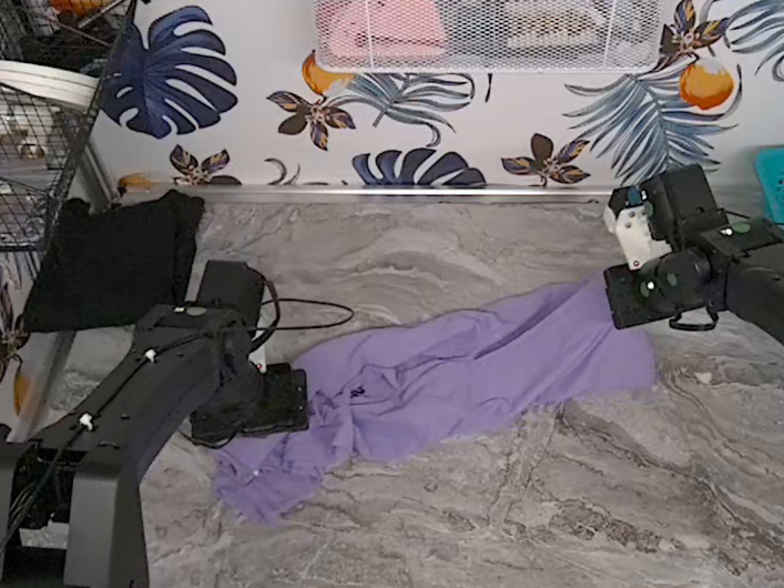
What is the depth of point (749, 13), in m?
1.044
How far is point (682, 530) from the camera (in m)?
0.919
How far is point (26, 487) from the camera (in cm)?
50.0
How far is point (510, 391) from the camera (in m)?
0.994
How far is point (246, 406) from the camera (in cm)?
79.4
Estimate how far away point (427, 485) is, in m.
0.953
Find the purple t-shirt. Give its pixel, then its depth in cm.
(374, 393), 102.0 cm
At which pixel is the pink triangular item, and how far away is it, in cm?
(395, 17), 88.3 cm
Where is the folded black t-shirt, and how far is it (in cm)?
(138, 247), 113.8 cm
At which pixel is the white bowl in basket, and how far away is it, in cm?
(41, 82), 81.4 cm
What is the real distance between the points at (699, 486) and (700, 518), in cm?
4.0
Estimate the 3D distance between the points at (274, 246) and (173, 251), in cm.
13.6
